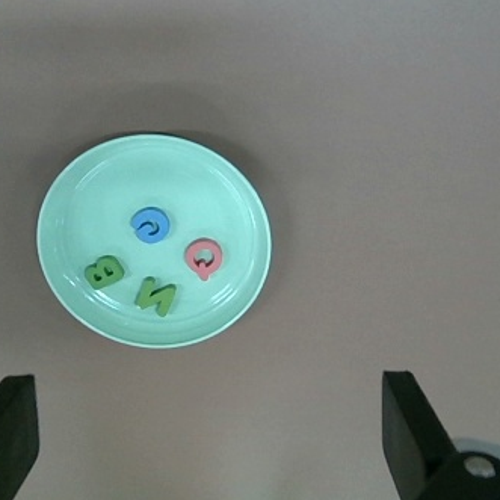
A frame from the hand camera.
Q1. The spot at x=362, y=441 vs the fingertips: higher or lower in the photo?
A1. Lower.

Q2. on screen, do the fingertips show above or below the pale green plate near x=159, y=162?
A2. Below.

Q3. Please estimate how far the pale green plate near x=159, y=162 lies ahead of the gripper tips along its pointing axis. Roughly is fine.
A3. Approximately 13 inches.

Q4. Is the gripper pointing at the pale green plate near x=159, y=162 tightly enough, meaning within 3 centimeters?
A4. No

